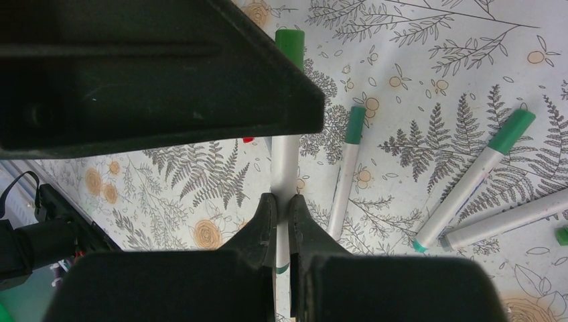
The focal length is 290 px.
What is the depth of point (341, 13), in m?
0.24
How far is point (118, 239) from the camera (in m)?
0.41
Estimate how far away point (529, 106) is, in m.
0.20
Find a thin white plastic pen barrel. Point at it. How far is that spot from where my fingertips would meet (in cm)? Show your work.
Where the fingertips would meet: at (285, 200), depth ≈ 14.9 cm
Thin white plastic pen barrel: at (521, 117), depth ≈ 19.1 cm
Ahead = object depth − fingertip depth = 19.1 − 14.9 = 4.2 cm
Right of the fingertips ≈ 15.7 cm
Down from the fingertips ≈ -4.9 cm
Straight-line distance = √(ahead² + right² + down²) = √(4.2² + 15.7² + (-4.9)²) = 17.0 cm
